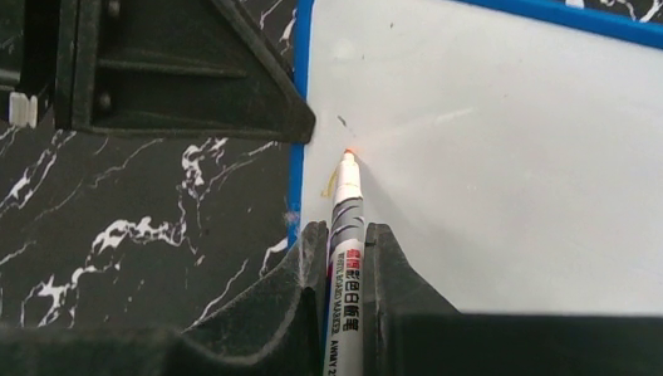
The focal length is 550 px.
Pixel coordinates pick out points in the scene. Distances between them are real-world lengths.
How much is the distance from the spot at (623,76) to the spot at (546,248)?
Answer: 0.061 meters.
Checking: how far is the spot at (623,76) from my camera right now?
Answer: 0.146 meters.
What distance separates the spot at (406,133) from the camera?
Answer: 0.187 meters.
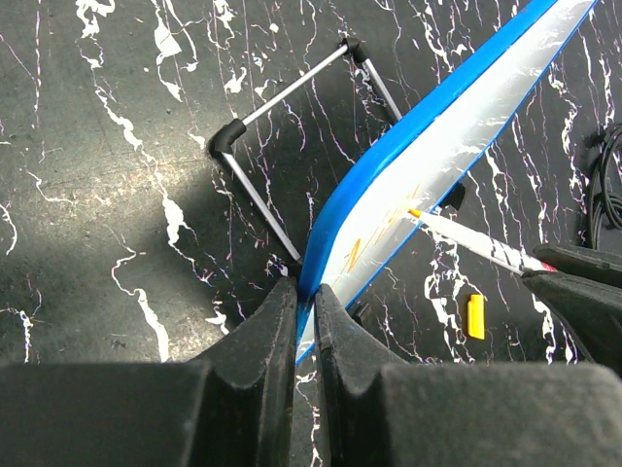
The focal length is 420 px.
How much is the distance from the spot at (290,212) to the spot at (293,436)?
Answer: 0.159 meters.
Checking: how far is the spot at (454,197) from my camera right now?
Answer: 0.388 meters.
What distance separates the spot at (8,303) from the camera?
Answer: 0.212 meters.
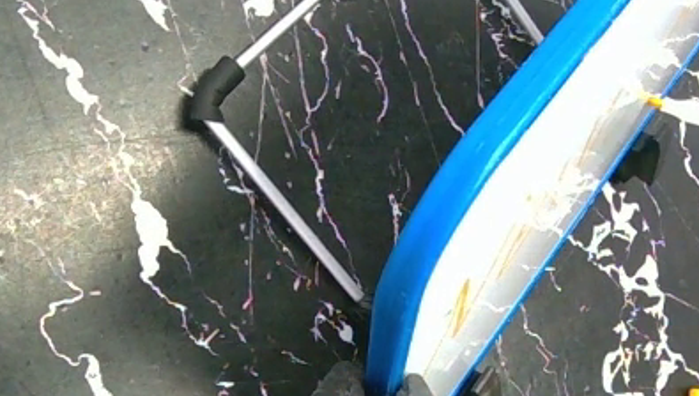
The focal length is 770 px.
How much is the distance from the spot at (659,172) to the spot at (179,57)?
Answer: 0.249 meters.
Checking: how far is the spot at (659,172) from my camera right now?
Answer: 0.393 meters.
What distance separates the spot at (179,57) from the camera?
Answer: 0.285 meters.
